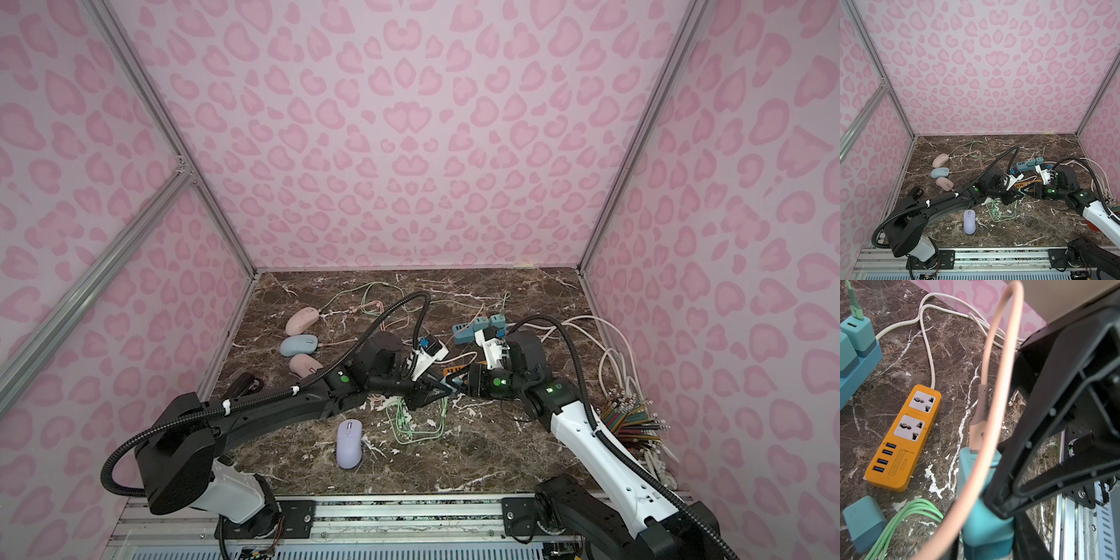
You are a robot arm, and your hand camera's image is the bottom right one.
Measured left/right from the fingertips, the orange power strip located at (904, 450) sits 0.114 m left.
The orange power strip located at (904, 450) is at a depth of 0.221 m.
